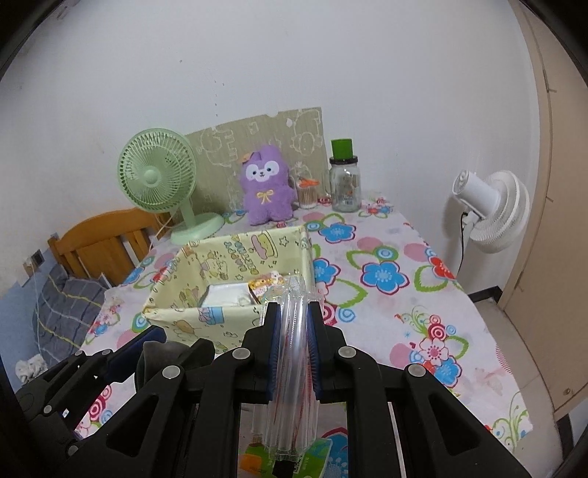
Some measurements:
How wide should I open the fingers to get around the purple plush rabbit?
That'd be about 12.3 centimetres.

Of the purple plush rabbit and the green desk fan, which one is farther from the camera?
The purple plush rabbit is the farther one.

